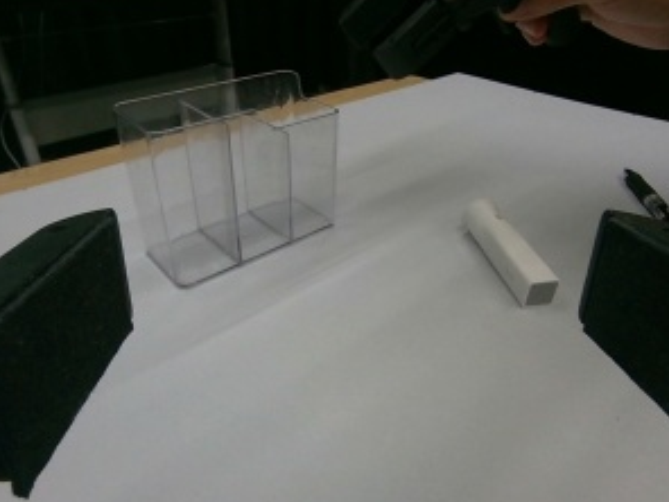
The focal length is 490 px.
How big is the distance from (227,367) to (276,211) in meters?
0.116

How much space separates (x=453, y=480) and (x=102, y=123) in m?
1.972

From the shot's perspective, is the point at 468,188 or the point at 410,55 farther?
the point at 468,188

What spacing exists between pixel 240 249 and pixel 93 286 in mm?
243

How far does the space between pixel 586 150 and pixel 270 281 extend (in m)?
0.365

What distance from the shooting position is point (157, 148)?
0.850 feet

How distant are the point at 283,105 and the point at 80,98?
1717 millimetres

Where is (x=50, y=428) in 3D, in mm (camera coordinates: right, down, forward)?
(-40, 25, 68)

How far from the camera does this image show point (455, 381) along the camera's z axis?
24.6 cm

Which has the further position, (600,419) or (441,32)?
(441,32)

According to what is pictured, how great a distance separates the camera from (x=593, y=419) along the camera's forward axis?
228mm

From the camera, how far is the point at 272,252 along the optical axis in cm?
34.3

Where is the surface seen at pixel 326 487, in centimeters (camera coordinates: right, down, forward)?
(-0.3, 9.6, 19.8)

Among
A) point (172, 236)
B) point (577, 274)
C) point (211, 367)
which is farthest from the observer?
point (577, 274)

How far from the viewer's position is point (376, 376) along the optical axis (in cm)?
24.8

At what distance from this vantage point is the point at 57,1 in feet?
3.437

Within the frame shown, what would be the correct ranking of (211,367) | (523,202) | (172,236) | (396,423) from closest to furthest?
(396,423) → (211,367) → (172,236) → (523,202)

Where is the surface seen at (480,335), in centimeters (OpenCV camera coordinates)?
(8.0, 4.7, 27.3)

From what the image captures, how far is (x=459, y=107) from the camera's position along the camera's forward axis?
61.0 centimetres

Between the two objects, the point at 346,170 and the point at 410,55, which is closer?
the point at 410,55

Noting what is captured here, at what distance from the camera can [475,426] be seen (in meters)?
0.224

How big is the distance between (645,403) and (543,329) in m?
0.060

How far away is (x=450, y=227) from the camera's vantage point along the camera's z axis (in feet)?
1.220
